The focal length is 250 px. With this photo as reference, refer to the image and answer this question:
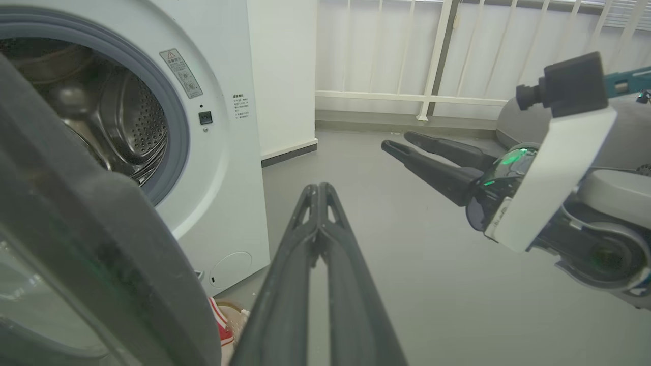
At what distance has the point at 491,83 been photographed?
1633mm

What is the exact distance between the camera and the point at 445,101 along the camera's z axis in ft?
5.620

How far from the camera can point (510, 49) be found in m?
1.507

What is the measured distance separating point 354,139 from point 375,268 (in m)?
0.981

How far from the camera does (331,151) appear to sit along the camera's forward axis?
4.698 feet

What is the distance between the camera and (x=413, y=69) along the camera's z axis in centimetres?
165.2

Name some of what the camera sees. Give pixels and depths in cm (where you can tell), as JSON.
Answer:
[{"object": "door", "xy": [76, 244]}, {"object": "machine", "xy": [229, 152], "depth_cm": 50.2}, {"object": "white railing", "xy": [433, 61], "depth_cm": 159.6}]

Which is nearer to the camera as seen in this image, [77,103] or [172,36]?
[172,36]

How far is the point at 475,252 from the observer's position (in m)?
0.816

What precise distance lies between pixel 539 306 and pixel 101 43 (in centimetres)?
110.8

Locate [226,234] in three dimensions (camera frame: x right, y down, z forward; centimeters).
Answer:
(-22.8, 13.9, 58.1)

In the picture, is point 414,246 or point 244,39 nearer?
point 244,39

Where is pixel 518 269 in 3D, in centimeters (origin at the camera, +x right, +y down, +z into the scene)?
(61.6, 30.0, 76.4)

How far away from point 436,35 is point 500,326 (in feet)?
5.164

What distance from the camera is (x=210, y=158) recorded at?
497 millimetres

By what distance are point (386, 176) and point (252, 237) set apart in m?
0.767

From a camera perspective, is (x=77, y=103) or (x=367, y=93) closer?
(x=77, y=103)

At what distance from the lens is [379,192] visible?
109.7 centimetres
